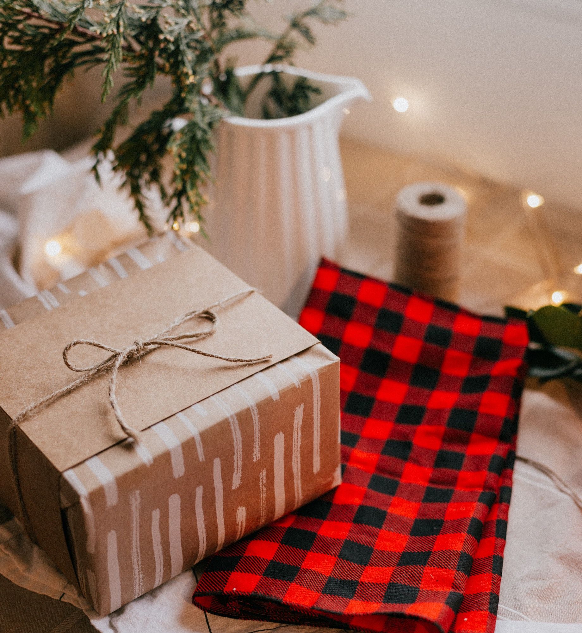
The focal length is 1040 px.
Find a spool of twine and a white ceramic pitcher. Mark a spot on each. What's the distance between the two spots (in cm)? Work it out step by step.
Spool of twine: at (429, 238), depth: about 76.7 cm
White ceramic pitcher: at (281, 189), depth: about 73.5 cm
Offset across the image: about 11.4 cm
Depth offset = 76.7 - 73.5 = 3.2 cm
Total distance = sqrt(offset across the image^2 + depth offset^2) = sqrt(11.4^2 + 3.2^2) = 11.8 cm
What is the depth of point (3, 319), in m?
0.642
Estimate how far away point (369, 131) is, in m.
0.970
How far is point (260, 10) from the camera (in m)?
0.914
